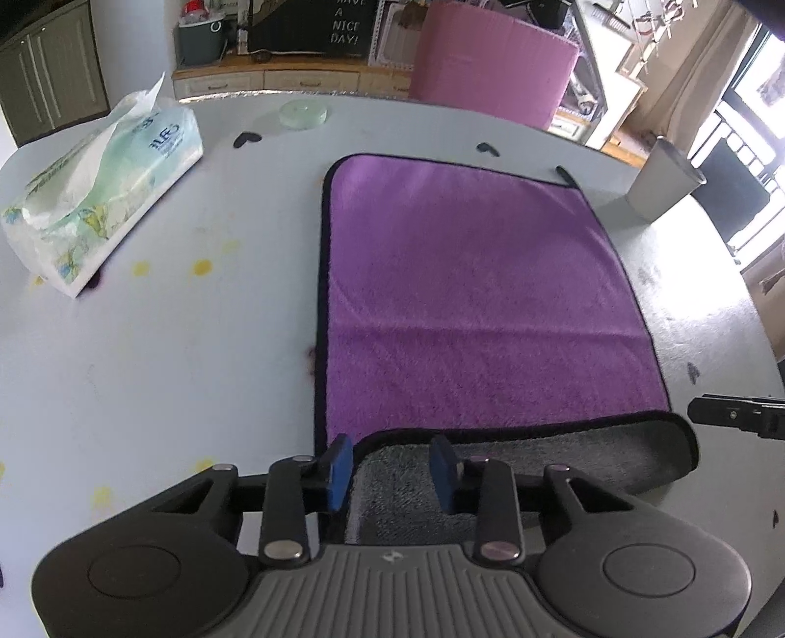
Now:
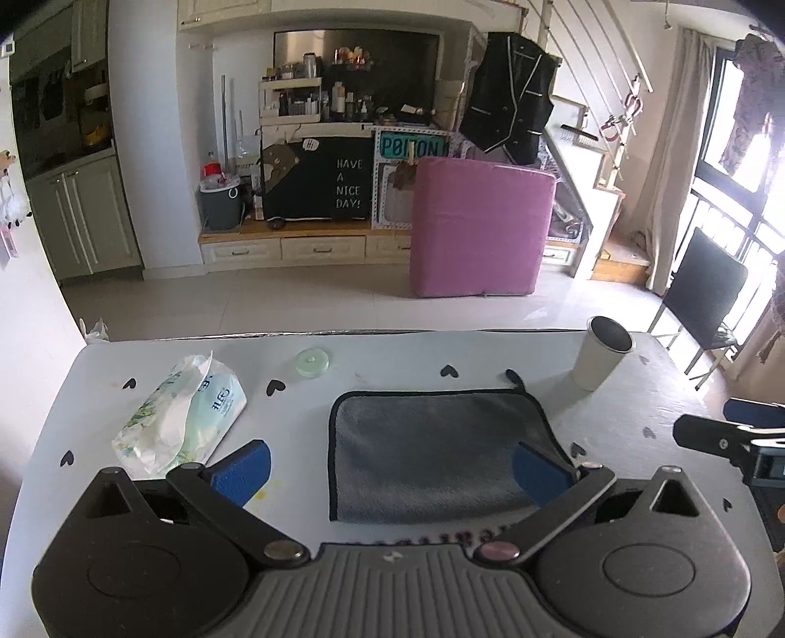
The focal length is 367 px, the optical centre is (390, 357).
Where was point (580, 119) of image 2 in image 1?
[615, 3]
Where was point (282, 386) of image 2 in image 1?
[257, 138]
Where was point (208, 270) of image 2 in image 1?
hidden
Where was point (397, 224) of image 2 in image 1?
[397, 64]
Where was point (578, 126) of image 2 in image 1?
[611, 9]
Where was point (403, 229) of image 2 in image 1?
[403, 70]
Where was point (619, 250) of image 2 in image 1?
[629, 141]
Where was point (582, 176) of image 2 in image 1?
[606, 58]
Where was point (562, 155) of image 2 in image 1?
[589, 31]
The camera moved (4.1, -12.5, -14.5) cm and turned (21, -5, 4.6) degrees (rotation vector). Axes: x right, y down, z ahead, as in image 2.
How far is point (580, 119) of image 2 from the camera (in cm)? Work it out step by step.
In image 1: (615, 3)
Lens distortion: too large to triangulate
Estimated depth: about 152.7 cm
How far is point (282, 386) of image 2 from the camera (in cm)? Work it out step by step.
In image 1: (257, 138)
Lens distortion: too large to triangulate
Estimated depth: about 50.8 cm
